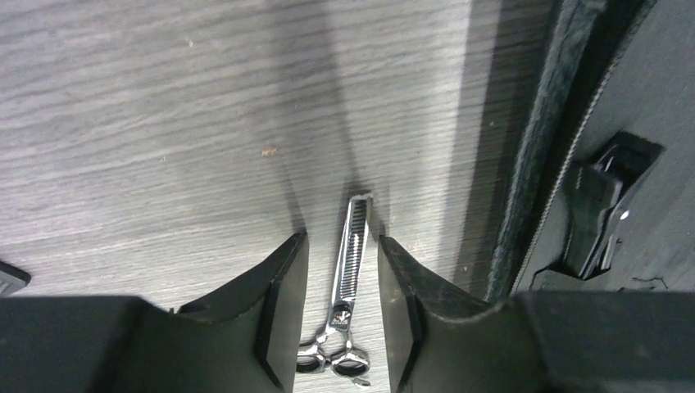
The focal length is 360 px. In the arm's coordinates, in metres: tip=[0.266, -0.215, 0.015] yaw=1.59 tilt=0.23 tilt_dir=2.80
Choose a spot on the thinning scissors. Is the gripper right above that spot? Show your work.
Thinning scissors: at (348, 362)
Going straight down, the gripper lands at: (339, 240)
Error right in the picture ≈ 0.005 m
Error up in the picture ≈ -0.112 m
Picture right, in the arm's axes = (cos(yaw), sin(yaw)) = (cos(1.59), sin(1.59)) = (-0.019, 1.000)
Picture up, in the arm's axes = (-sin(yaw), cos(yaw)) = (-1.000, -0.019)
Move = error right × picture right + error up × picture up = 0.005 × (-0.019, 1.000) + (-0.112) × (-1.000, -0.019) = (0.112, 0.007) m
Target = tip + move = (0.266, -0.215) + (0.112, 0.007) = (0.378, -0.208) m
Length of the move = √(0.112² + 0.007²) = 0.112 m
Lined up (within 0.02 m)? 0.112 ≥ 0.02, so no
